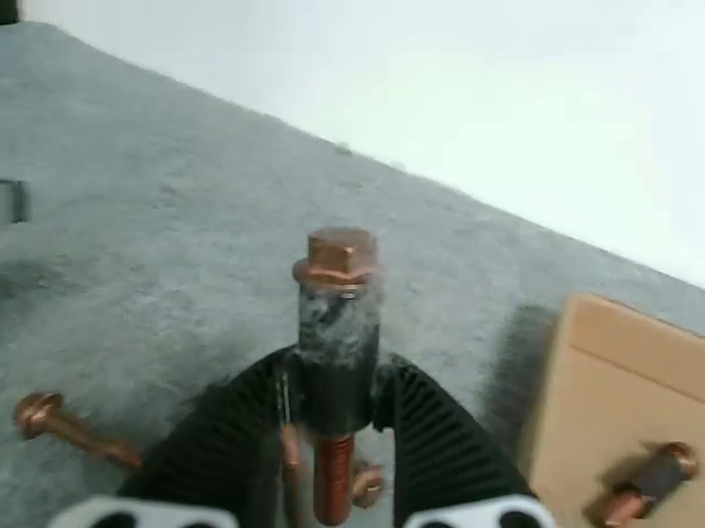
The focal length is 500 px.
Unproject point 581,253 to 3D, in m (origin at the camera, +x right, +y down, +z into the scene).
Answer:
(0.185, -0.009, 0.428)

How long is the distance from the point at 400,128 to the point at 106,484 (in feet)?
1.234

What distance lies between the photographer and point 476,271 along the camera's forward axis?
0.375 m

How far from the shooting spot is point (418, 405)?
104 mm

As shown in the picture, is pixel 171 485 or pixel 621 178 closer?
pixel 171 485

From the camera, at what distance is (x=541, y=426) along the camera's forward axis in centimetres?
21.4

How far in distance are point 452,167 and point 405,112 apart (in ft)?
0.221

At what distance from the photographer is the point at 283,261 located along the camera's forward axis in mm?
340

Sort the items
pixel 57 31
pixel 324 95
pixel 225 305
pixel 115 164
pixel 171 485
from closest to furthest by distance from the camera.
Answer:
pixel 171 485 → pixel 225 305 → pixel 115 164 → pixel 324 95 → pixel 57 31

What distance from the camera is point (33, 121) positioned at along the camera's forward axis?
1.451 feet

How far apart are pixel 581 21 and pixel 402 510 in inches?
15.57

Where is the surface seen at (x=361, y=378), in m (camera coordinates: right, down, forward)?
(-0.001, 0.027, 0.115)

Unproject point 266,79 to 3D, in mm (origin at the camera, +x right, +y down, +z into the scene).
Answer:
(-104, -192, 518)

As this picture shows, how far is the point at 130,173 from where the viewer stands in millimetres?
398

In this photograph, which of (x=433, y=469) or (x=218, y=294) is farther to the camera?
(x=218, y=294)

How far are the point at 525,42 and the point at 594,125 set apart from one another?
0.282 ft

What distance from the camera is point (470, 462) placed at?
0.288ft

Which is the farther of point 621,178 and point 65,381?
point 621,178

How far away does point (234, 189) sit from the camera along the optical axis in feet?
1.328

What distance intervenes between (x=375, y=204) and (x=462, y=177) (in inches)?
3.80

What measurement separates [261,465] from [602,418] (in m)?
0.246

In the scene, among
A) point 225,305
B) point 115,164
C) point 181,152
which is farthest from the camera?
point 181,152

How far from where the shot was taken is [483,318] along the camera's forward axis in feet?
1.088
